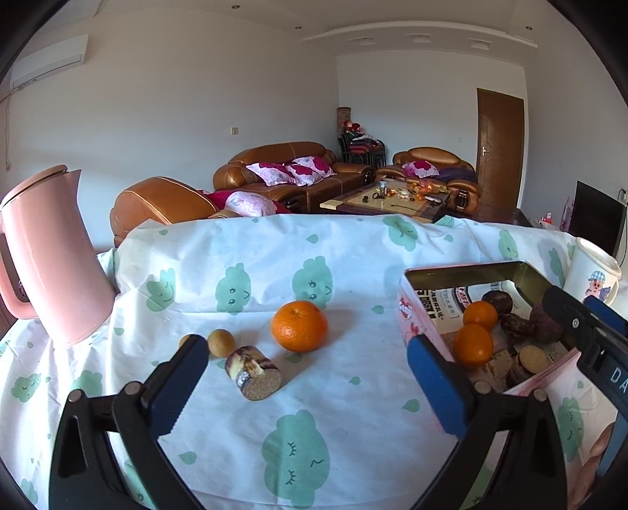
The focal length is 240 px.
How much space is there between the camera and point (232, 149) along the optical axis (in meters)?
2.470

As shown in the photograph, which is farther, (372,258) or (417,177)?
(417,177)

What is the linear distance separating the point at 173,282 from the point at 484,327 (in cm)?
34.3

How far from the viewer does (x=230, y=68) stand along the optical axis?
78.57 inches

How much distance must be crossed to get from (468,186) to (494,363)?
130.69 inches

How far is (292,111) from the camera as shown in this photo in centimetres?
300.3

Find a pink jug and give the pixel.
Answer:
[51, 259]

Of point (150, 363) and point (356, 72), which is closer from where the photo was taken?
point (150, 363)

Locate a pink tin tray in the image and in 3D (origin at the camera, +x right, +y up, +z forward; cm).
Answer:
(416, 314), at (8.8, -3.7, 17.7)

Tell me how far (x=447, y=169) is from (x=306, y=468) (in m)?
3.815

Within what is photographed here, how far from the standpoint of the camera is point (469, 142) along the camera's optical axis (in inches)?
115.82

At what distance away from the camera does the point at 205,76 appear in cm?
181.4

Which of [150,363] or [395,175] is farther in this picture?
[395,175]

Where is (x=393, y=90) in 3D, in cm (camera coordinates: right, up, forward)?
(153.5, 314.2, 318.5)

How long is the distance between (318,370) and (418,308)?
0.309ft

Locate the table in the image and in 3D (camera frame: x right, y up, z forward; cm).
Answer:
(294,443), at (-0.8, -11.6, 12.8)

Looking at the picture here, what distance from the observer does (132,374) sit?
0.162 m

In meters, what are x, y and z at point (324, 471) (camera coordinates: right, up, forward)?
(0.011, -0.126, 0.109)

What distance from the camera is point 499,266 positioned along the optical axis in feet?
0.732

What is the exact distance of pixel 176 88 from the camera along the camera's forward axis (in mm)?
1628
